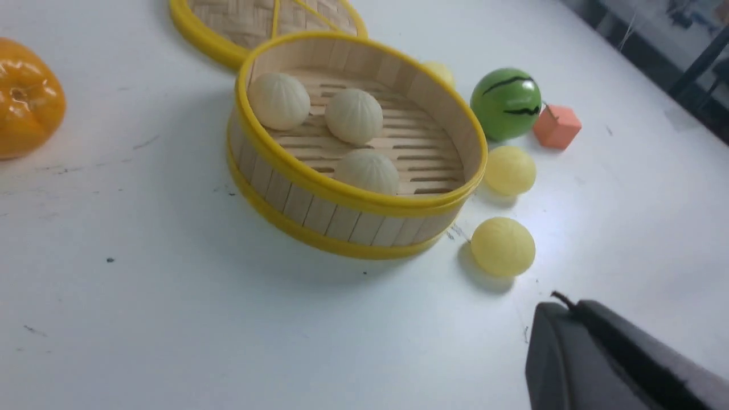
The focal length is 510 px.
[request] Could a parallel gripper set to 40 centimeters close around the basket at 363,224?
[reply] yes
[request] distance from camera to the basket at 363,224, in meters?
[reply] 0.379 meters
